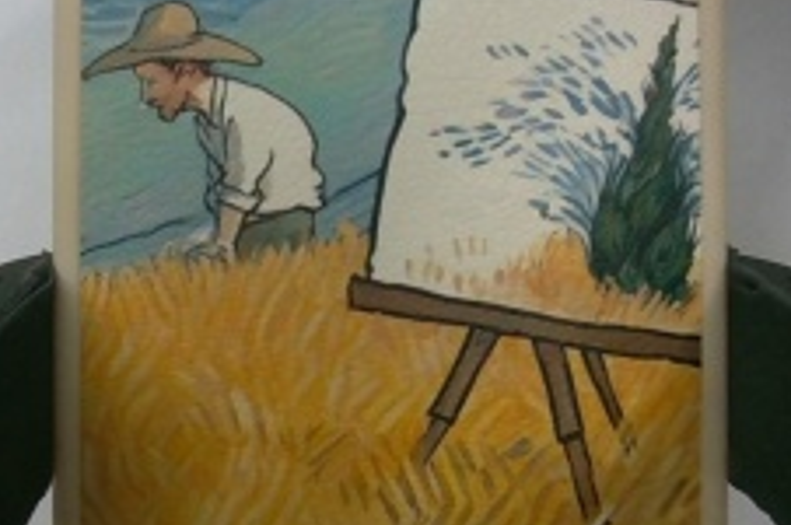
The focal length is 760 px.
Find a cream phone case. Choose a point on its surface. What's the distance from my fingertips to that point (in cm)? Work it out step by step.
Where the fingertips would meet: at (383, 289), depth ~ 11.4 cm
Cream phone case: at (393, 246), depth ~ 8.7 cm
Ahead = object depth - fingertip depth = 8.7 - 11.4 = -2.7 cm
Right of the fingertips ~ -0.1 cm
Down from the fingertips ~ -0.7 cm
Total distance = sqrt(ahead**2 + right**2 + down**2) = sqrt((-2.7)**2 + (-0.1)**2 + (-0.7)**2) = 2.8 cm
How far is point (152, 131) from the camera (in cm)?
8.9
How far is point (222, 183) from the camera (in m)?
0.088
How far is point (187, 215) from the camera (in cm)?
8.8
